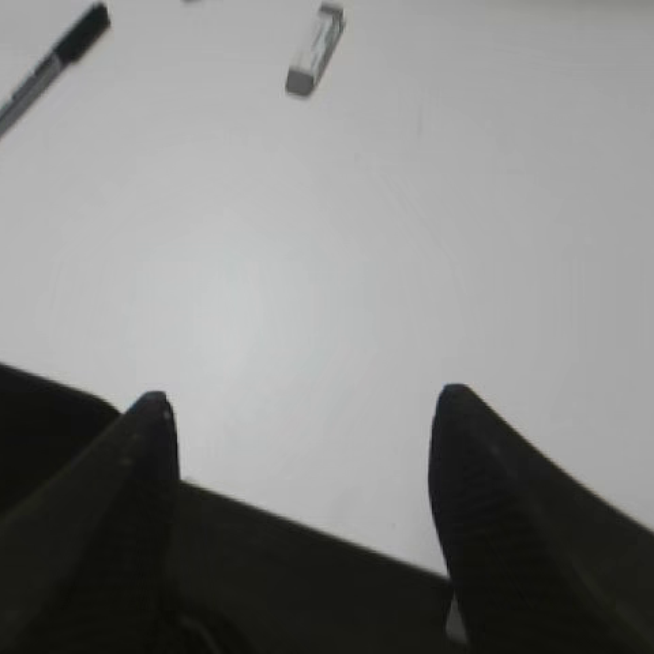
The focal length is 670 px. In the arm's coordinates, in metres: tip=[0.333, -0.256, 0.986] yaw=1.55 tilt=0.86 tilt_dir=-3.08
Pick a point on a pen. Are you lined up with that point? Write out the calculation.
Pen: at (32, 85)
Going straight down, the gripper lands at: (340, 545)
Offset right in the picture ≈ -0.180 m
Offset up in the picture ≈ 0.266 m
Picture right, in the arm's axes = (cos(yaw), sin(yaw)) = (cos(1.55), sin(1.55)) = (0.021, 1.000)
Picture up, in the arm's axes = (-sin(yaw), cos(yaw)) = (-1.000, 0.021)
Move = offset right × picture right + offset up × picture up = -0.180 × (0.021, 1.000) + 0.266 × (-1.000, 0.021) = (-0.270, -0.174) m
New position = tip + move = (0.333, -0.256) + (-0.270, -0.174) = (0.063, -0.430) m
Distance to move = √((-0.270)² + (-0.174)²) = 0.321 m
Lined up (within 0.02 m)? 0.321 ≥ 0.02, so no
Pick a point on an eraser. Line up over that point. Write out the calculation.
Eraser: at (314, 47)
Going straight down, the gripper lands at: (340, 545)
Offset right in the picture ≈ -0.007 m
Offset up in the picture ≈ 0.287 m
Picture right, in the arm's axes = (cos(yaw), sin(yaw)) = (cos(1.55), sin(1.55)) = (0.021, 1.000)
Picture up, in the arm's axes = (-sin(yaw), cos(yaw)) = (-1.000, 0.021)
Move = offset right × picture right + offset up × picture up = -0.007 × (0.021, 1.000) + 0.287 × (-1.000, 0.021) = (-0.287, -0.001) m
New position = tip + move = (0.333, -0.256) + (-0.287, -0.001) = (0.046, -0.257) m
Distance to move = √((-0.287)² + (-0.001)²) = 0.287 m
Lined up before moving (within 0.02 m)? 0.287 ≥ 0.02, so no
